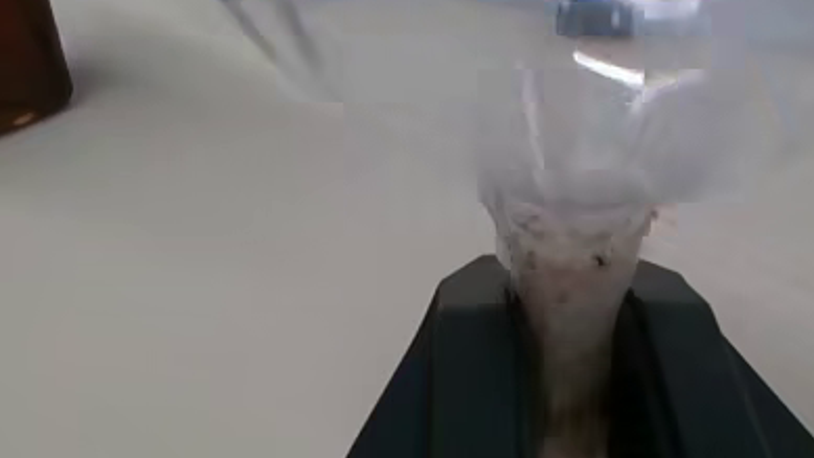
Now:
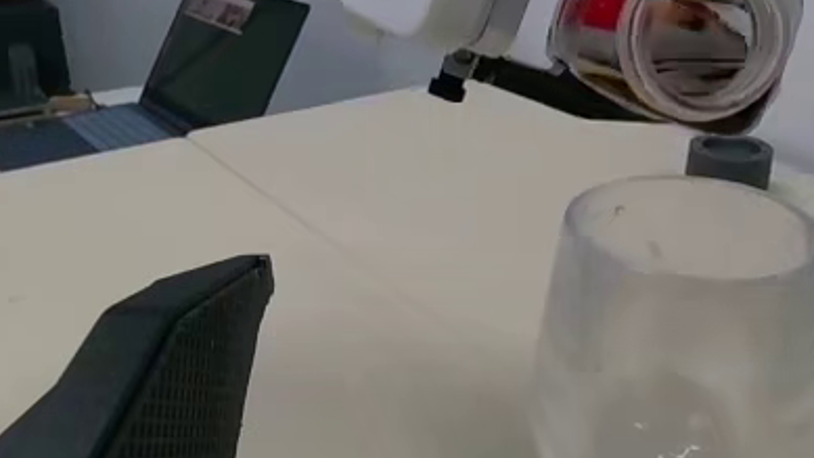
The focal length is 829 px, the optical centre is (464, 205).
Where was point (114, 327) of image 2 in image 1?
on the gripper
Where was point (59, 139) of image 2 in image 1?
out of view
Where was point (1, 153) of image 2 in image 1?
out of view
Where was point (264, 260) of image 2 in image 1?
on the gripper
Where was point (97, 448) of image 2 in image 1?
on the gripper
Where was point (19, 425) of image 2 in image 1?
on the gripper
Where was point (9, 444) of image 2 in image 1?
on the gripper
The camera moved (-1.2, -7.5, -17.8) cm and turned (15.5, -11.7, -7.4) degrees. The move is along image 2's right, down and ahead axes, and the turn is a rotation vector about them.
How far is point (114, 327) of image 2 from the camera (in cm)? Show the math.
In image 1: it moves with the camera, so can't triangulate
Depth by eye ~ 7.5 cm
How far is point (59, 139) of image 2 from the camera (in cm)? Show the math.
In image 1: out of view, so can't triangulate
Depth by eye ~ 105.8 cm
